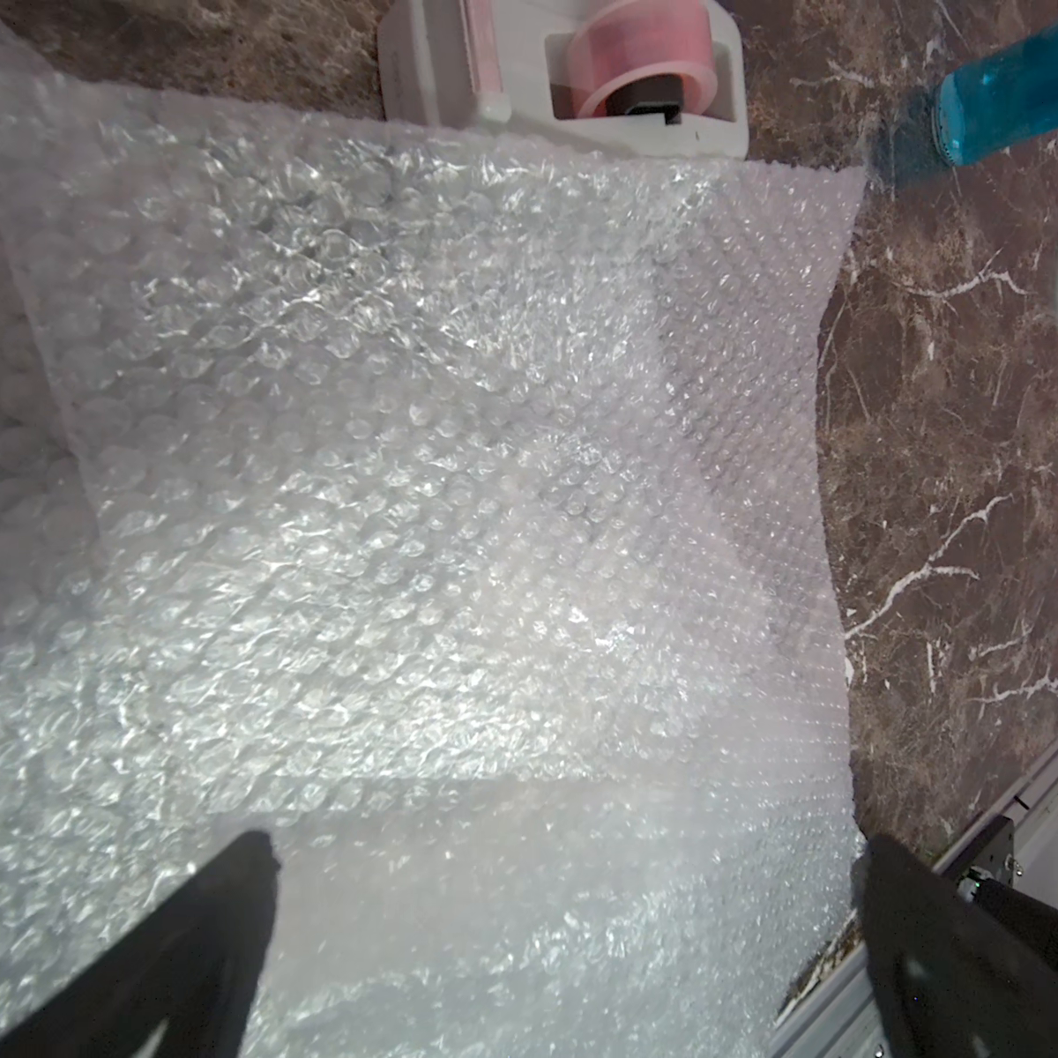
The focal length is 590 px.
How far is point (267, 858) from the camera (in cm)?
9.1
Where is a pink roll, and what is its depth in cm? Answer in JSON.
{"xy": [644, 38], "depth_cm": 16.7}
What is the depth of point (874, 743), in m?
0.38
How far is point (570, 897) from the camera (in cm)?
23.9
